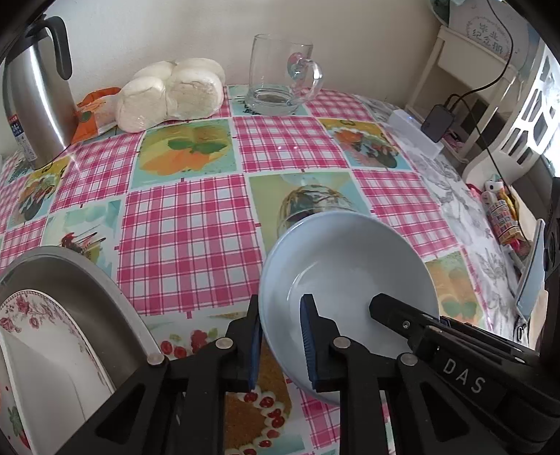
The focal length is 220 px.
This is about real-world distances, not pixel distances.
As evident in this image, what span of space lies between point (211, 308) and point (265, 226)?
8.0 cm

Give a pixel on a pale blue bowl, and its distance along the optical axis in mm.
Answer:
(346, 270), 155 mm

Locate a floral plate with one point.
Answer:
[44,321]

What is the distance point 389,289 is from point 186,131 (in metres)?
0.275

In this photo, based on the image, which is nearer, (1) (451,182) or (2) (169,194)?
(2) (169,194)

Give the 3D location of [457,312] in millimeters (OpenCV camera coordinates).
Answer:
(189, 86, 168)

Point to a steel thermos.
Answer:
(37, 92)

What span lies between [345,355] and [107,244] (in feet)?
0.657

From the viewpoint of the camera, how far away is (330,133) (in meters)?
0.287

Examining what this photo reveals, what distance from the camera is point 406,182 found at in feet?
0.857

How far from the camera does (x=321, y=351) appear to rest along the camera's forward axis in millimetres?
74

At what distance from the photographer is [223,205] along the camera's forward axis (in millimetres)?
193

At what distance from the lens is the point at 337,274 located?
0.154 metres

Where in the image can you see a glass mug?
(277,81)

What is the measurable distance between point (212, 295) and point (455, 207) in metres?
0.344

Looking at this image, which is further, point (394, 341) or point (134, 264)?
point (134, 264)

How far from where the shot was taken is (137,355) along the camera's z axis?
3.09 inches

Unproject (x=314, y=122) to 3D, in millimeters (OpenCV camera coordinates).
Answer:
(50, -155, 299)

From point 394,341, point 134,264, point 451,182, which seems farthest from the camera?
point 451,182

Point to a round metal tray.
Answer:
(63, 270)

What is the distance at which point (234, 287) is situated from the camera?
0.156 m

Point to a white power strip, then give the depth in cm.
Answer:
(415, 131), 32.4 cm

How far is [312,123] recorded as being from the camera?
296mm
